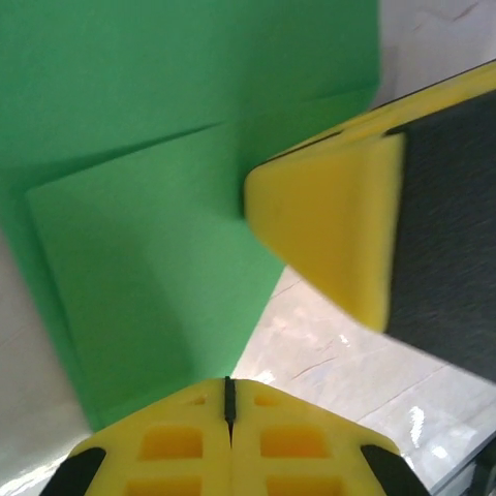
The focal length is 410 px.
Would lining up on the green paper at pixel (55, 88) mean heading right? No.
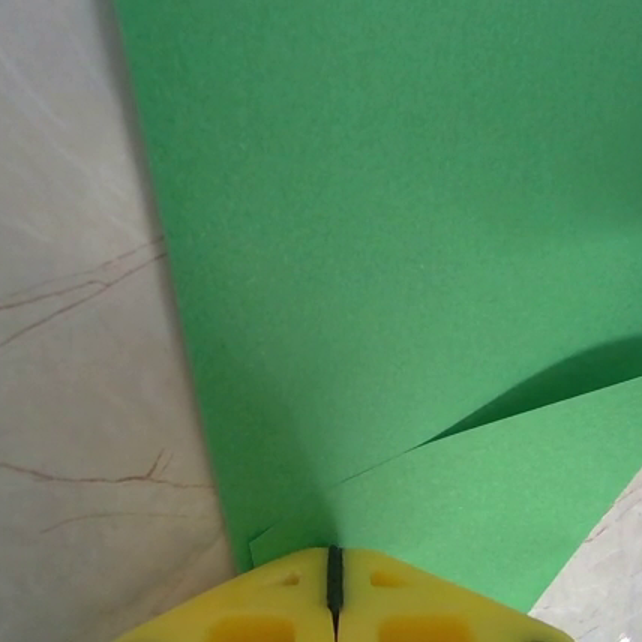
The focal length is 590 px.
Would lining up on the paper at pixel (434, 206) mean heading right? Yes.
